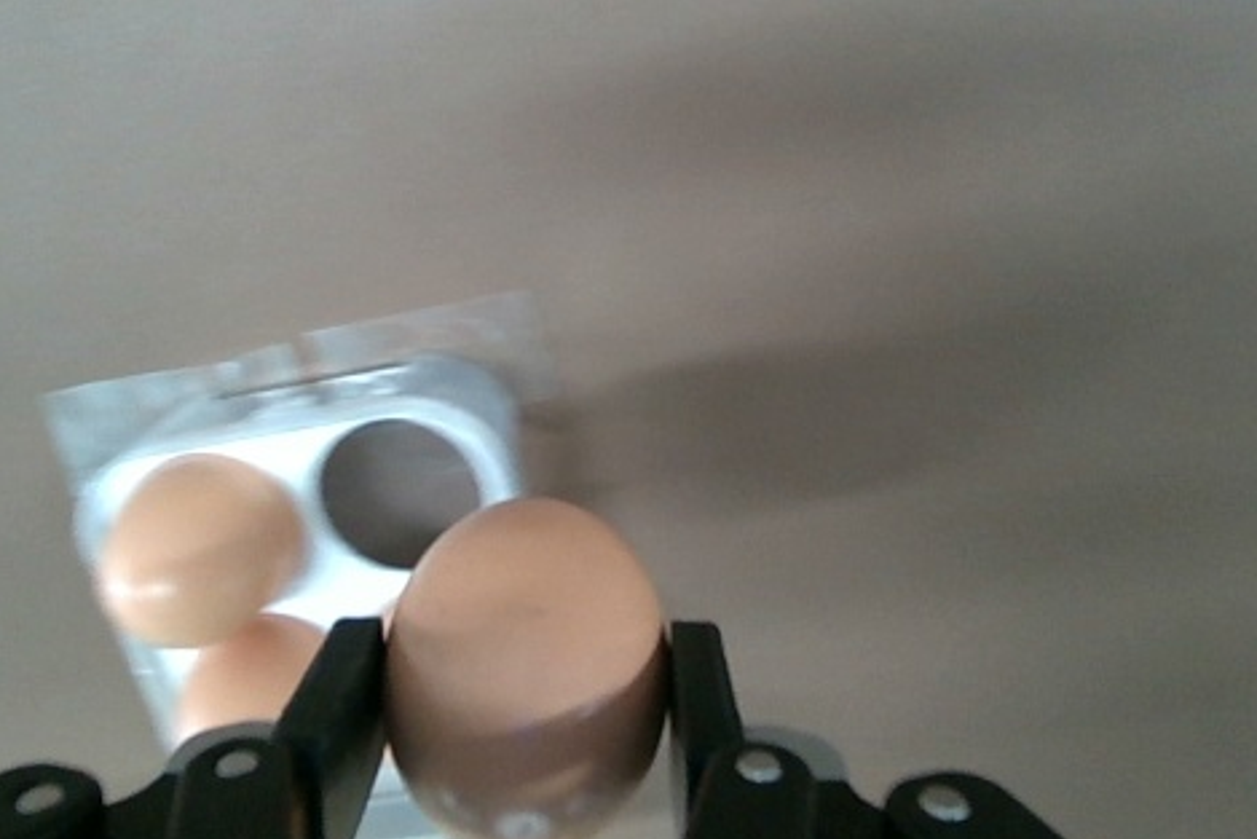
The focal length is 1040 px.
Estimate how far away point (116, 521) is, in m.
0.228
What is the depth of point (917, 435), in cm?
26.9
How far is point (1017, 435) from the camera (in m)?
0.269
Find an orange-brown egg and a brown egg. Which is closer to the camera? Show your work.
Orange-brown egg: at (245, 679), depth: about 22.6 cm
Brown egg: at (523, 671), depth: about 13.9 cm
Compare the depths: 13.9 < 22.6
Answer: brown egg
